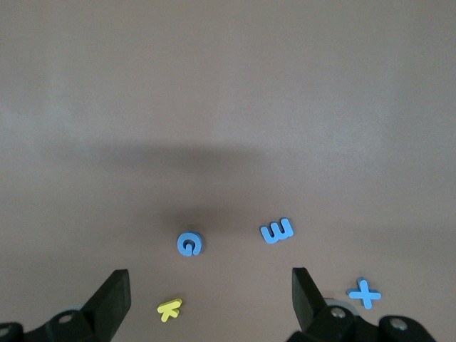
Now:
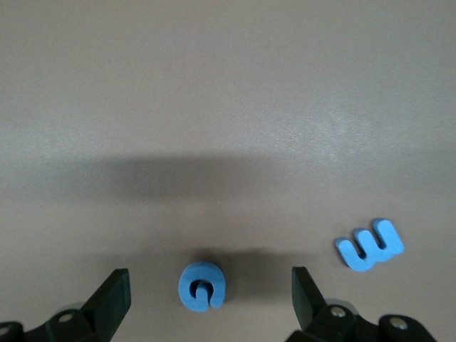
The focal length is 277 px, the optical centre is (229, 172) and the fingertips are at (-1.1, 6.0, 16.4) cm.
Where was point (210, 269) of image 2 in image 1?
[194, 234]
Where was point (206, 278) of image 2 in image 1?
[192, 239]
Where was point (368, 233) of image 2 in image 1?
[276, 224]
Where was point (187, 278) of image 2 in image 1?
[182, 238]
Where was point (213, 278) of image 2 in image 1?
[195, 240]
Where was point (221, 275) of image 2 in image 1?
[199, 238]
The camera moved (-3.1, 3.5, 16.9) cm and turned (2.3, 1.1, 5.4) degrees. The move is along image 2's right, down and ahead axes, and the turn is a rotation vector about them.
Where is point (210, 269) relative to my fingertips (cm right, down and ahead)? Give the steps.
Match in image 1: (194, 234)
Lens distortion: small, but the point shifts too little to triangulate reliably
Estimated depth ≈ 18.3 cm
Right of the camera = (x − centre x) × depth / focal length = (210 − 229) × 18.3 / 277 = -1.3 cm
Down from the camera = (y − centre y) × depth / focal length = (269 − 172) × 18.3 / 277 = 6.4 cm
From the fingertips = (right, down, depth) − fingertips = (-1.3, 6.4, 18.3) − (-1.1, 6.0, 16.4) = (-0.2, 0.4, 1.9) cm
Between the fingers? no
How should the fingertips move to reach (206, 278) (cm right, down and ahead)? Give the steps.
Match in image 1: (192, 239)
Lens distortion: small
Corrected for the turn = (192, 239) rotated by (-2.3, -1.1, -5.4) degrees = (193, 255)
Parallax in y = 255 − 278 = -23 px
Pixels from centre = 255 − 172 = 83 px
Depth = (focal length × move down − pixels from centre × move ahead) / parallax = (277 × 3.5 − 83 × 16.9) / (-23) = (969.5 − 1402.7) / (-23) = -433.2 / (-23) = 18.8 cm
Right of the camera = (x − centre x) × depth / focal length = (206 − 229) × 18.8 / 277 = -1.6 cm
Down from the camera = (y − centre y) × depth / focal length = (278 − 172) × 18.8 / 277 = 7.2 cm
From the fingertips = (right, down, depth) − fingertips = (-1.6, 7.2, 18.8) − (-1.1, 6.0, 16.4) = (-0.5, 1.2, 2.4) cm
Between the fingers? no
